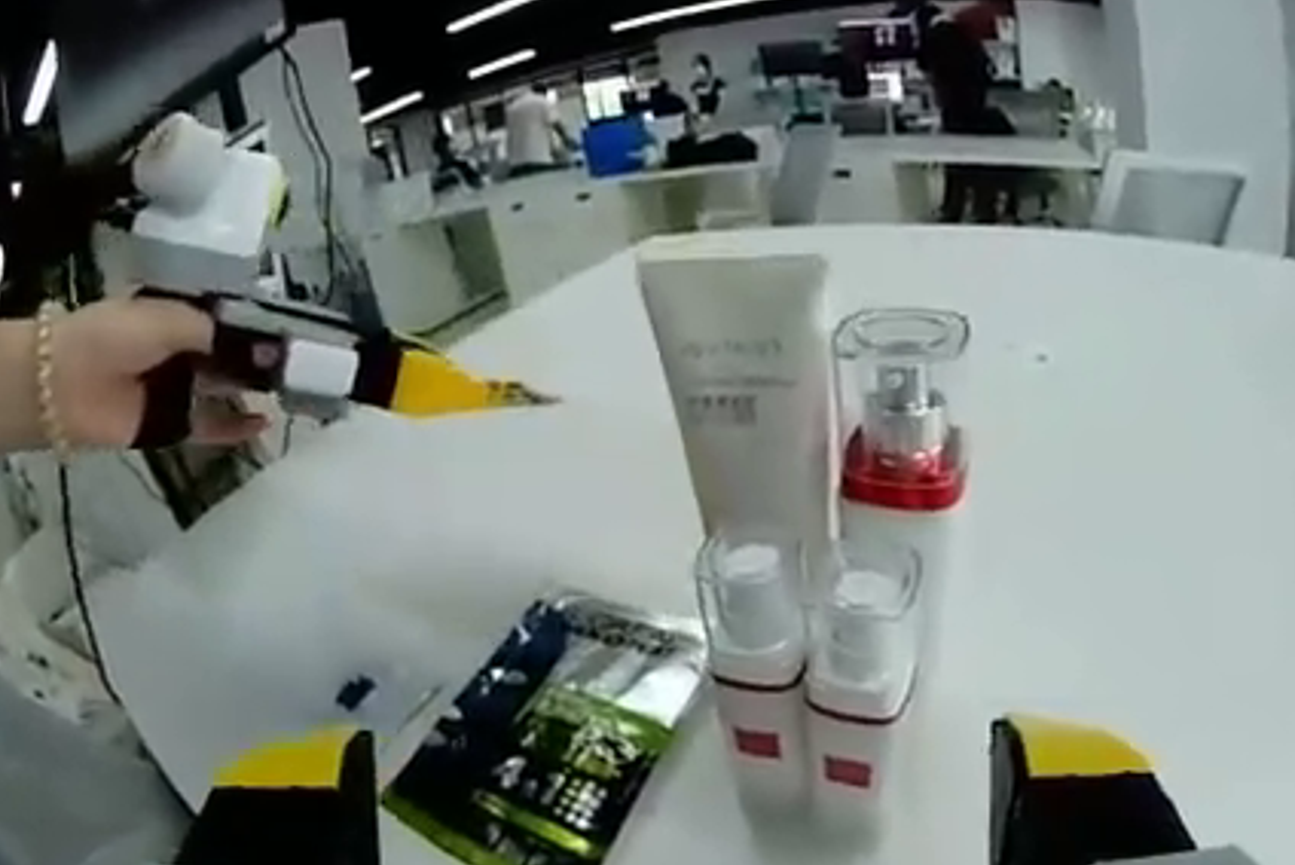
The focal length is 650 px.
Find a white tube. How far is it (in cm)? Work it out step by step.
Pixel: (740, 325)
Endpoints: (677, 406), (830, 401)
Apparent span = √((830 − 677)² + (406 − 401)²) = 153 px
True span ≈ 4.9 cm
Depth = focal length × true span ÷ apparent span = 650 × 4.9 ÷ 153 = 20.8 cm
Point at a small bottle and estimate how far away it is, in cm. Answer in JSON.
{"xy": [746, 570], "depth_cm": 17.0}
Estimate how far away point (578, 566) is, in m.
0.38
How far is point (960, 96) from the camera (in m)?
3.20
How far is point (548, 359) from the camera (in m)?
0.71
